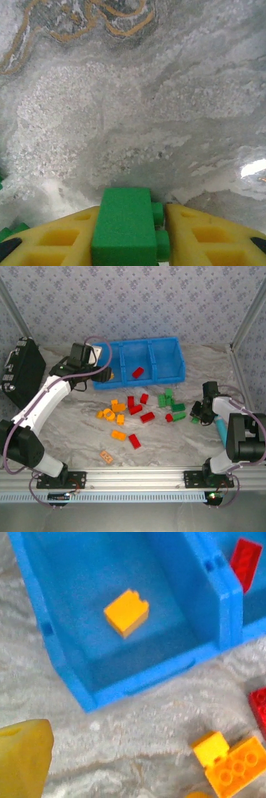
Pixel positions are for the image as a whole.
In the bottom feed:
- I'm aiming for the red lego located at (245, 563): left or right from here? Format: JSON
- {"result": "right"}
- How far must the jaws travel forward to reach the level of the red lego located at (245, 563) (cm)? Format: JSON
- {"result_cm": 27.1}
